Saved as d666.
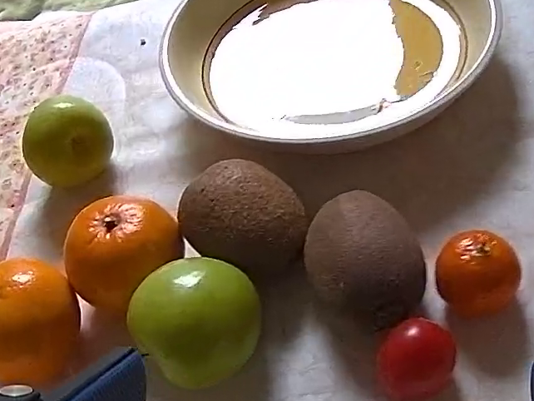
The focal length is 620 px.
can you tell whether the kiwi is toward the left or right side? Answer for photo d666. Right.
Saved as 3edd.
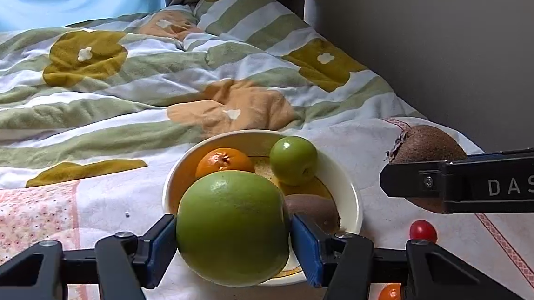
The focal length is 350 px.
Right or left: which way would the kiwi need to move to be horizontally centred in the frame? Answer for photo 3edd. Left.
